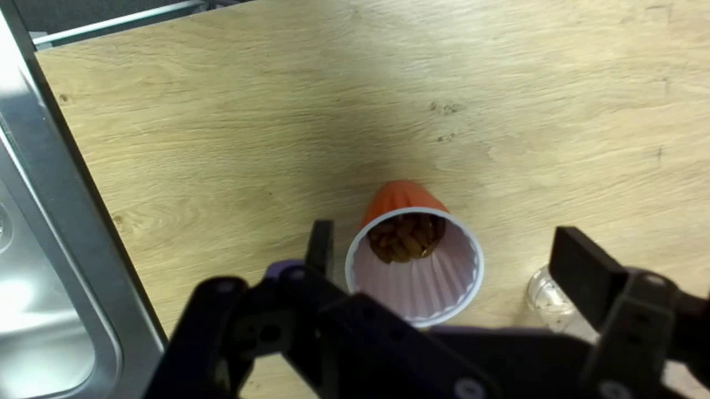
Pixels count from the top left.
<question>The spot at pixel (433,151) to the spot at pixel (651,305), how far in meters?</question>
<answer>Roughly 0.30 m in a straight line.</answer>
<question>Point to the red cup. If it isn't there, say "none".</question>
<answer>(404,200)</answer>
